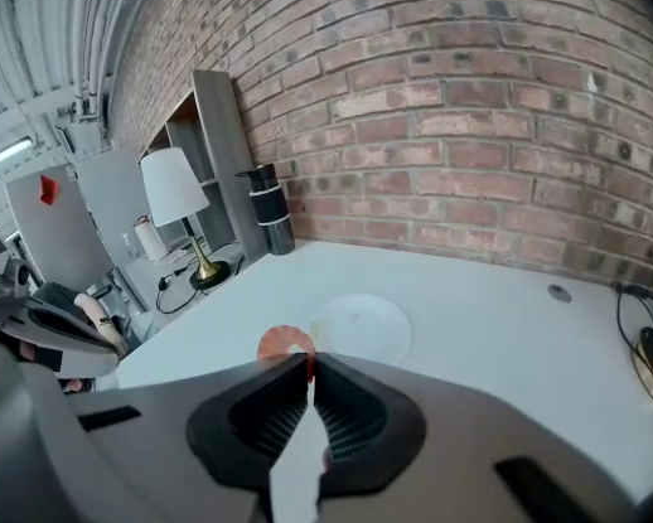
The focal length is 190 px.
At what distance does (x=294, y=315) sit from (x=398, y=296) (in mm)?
191

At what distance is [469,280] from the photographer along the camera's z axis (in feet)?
1.10

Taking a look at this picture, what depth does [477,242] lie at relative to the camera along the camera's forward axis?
1.176 ft

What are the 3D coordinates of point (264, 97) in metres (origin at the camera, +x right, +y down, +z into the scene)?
(-0.163, -0.454, 0.412)

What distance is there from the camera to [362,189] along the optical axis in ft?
1.43

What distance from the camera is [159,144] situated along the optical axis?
0.60 meters

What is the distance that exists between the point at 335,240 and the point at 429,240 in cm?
25.0

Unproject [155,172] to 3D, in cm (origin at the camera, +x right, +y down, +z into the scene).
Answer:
(-39.6, -21.3, 32.3)

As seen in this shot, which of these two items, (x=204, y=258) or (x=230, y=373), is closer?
(x=230, y=373)

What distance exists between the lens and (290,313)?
13.15 inches

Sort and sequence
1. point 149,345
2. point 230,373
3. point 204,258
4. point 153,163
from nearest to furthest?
1. point 230,373
2. point 149,345
3. point 153,163
4. point 204,258

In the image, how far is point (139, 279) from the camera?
2.003ft

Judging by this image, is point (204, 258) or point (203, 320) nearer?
point (203, 320)

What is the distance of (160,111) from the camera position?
0.65m

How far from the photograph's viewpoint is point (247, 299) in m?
0.38

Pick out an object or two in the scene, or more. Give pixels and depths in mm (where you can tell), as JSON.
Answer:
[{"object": "shrimp", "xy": [281, 342], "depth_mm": 114}, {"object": "brick wall", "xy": [470, 92]}, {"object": "white table", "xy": [494, 308]}, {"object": "plate", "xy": [362, 327], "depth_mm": 283}]

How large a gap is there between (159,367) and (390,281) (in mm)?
463

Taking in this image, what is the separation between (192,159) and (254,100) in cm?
33.7
